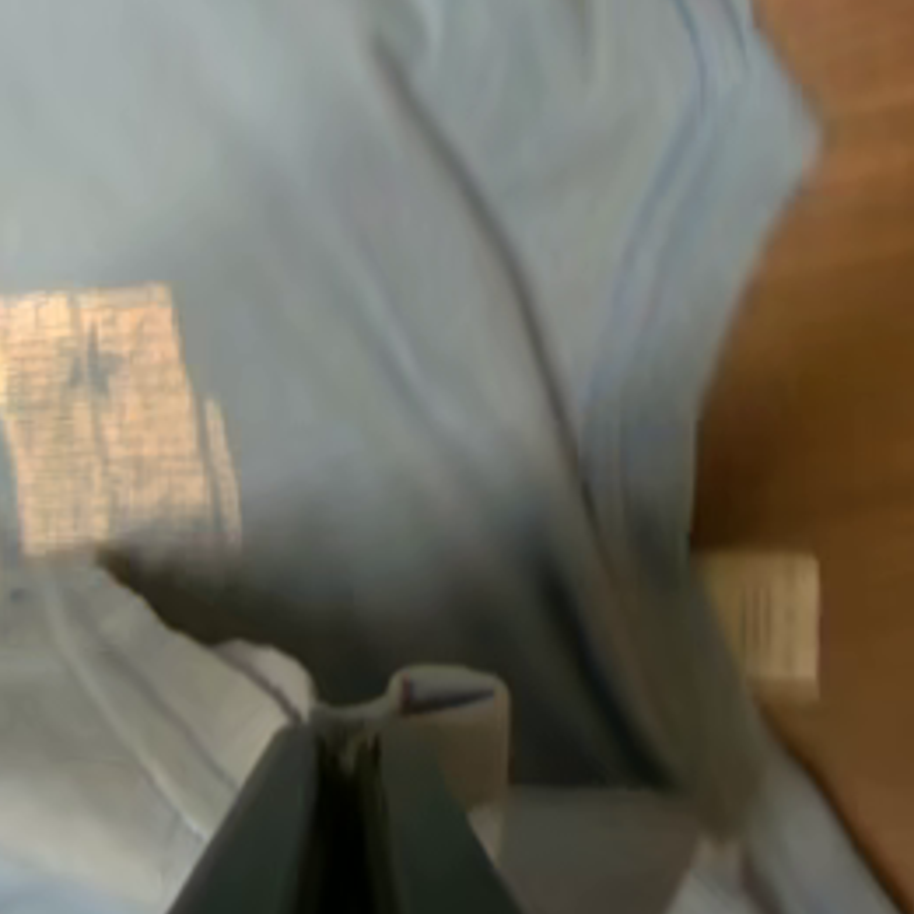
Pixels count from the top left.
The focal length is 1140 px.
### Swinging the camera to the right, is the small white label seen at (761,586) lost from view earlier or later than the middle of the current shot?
later

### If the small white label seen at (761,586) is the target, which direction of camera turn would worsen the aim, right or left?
left

